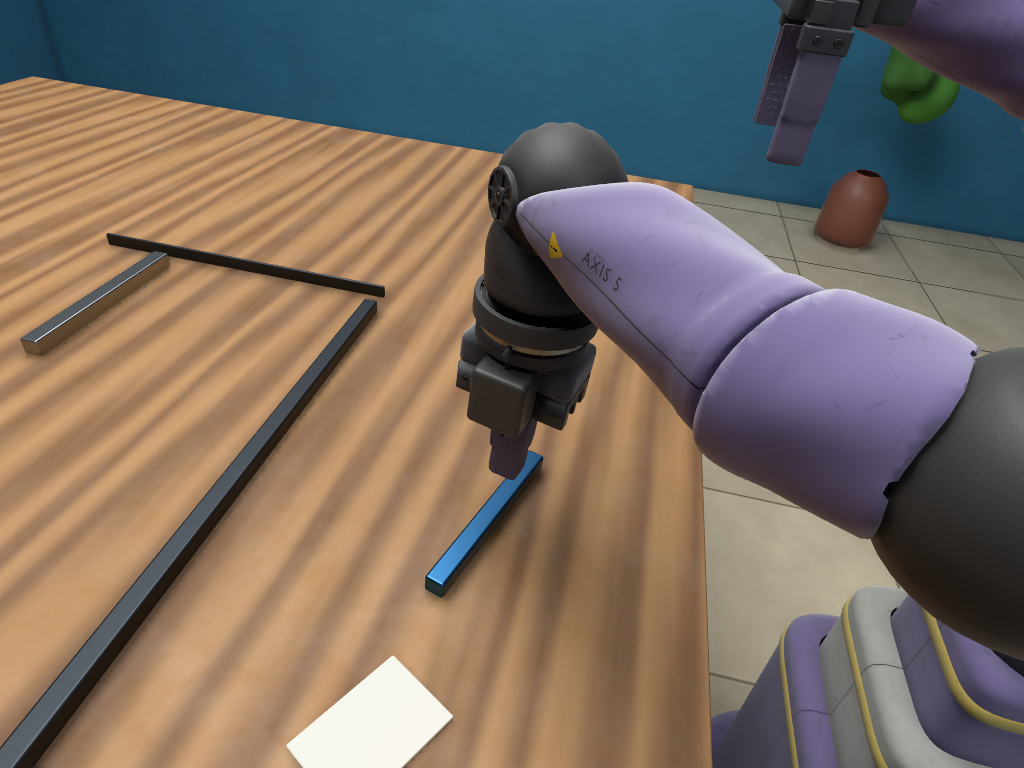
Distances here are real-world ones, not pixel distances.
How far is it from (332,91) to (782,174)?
92.28 inches

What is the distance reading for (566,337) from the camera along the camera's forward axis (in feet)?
1.092

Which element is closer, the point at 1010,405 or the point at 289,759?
the point at 1010,405

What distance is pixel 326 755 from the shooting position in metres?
0.331

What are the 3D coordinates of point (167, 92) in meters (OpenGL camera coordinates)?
(-1.914, 1.620, -3.672)

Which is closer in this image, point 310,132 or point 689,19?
point 310,132

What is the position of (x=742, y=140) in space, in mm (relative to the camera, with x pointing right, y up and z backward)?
(1117, 1180, -3203)

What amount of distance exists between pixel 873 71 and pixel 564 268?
3370 millimetres

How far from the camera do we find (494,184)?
0.312 meters

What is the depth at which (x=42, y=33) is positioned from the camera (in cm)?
357.9

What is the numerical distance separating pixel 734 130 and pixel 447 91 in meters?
1.435

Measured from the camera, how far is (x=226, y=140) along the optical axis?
1.032m

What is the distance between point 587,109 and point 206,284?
2.954 meters

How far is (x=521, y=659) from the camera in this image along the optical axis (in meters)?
0.385

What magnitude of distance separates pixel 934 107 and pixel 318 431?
2898 millimetres

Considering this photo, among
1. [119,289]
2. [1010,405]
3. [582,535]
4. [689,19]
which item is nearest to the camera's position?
[1010,405]

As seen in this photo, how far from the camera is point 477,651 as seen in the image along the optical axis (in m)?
0.386

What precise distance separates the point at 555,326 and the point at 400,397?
0.259 m

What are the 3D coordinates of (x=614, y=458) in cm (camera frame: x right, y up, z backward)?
(8.2, -6.0, -53.1)

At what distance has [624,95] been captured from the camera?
10.486 ft

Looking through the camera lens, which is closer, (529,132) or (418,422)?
(529,132)

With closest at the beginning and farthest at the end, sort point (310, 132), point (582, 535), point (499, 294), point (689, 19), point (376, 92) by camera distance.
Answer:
point (499, 294) → point (582, 535) → point (310, 132) → point (689, 19) → point (376, 92)

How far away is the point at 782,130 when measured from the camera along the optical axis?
1.099 ft
